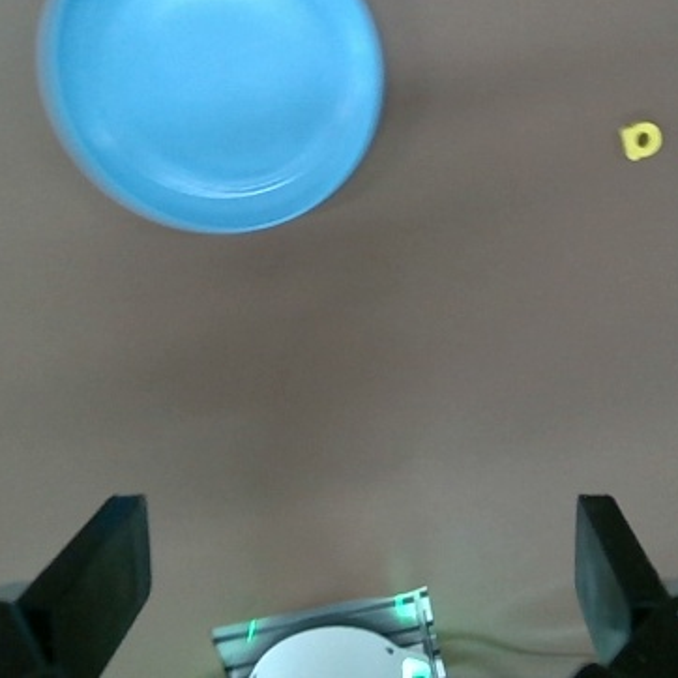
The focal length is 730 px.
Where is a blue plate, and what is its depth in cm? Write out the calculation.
Pixel: (210, 64)
Endpoints: (40, 68), (381, 68)
Size in pixels = 381 − 40 = 341 px
True size ≈ 20.0 cm
Distance = focal length × true size / size in pixels = 730 × 20.0 / 341 = 42.8 cm
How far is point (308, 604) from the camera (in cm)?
62.9
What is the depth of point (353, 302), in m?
0.529
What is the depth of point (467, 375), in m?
0.563
